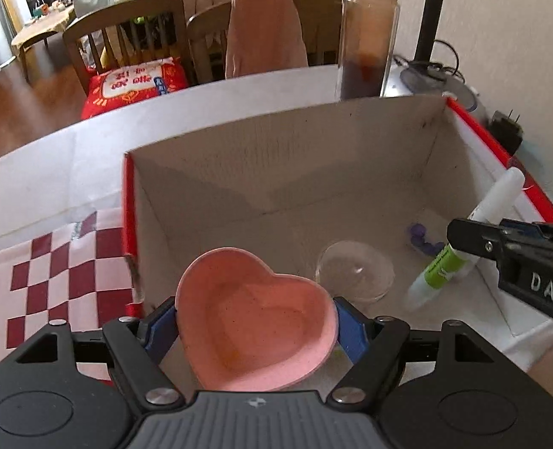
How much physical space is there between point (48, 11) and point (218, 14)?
347.8 cm

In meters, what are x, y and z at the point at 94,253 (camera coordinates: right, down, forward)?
(-0.164, 0.026, 0.255)

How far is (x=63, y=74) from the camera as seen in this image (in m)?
2.157

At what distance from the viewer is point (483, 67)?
47.1 centimetres

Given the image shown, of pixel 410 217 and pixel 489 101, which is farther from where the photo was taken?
pixel 489 101

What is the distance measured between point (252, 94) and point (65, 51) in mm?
3478

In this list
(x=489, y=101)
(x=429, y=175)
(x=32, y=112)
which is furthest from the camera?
(x=32, y=112)

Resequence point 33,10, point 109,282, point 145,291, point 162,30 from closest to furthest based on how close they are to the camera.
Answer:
point 145,291 → point 109,282 → point 162,30 → point 33,10

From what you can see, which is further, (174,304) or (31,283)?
(31,283)

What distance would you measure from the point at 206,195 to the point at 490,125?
14.85 inches

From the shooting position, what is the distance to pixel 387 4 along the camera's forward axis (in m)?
0.263

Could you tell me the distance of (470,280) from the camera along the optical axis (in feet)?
0.824

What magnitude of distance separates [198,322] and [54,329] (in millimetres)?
66

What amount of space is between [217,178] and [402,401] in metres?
0.212

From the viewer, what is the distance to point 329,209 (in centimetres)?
29.6

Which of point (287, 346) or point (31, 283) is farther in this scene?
point (31, 283)

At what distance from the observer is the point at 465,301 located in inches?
9.46

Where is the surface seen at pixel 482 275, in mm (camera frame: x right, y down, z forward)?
(194, 47, 252)

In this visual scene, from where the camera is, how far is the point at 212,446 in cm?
4.4

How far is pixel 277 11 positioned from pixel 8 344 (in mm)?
848

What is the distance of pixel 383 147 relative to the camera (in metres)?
0.271

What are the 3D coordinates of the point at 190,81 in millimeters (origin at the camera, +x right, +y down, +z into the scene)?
(-297, -509, 1020)

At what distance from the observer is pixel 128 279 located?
251mm
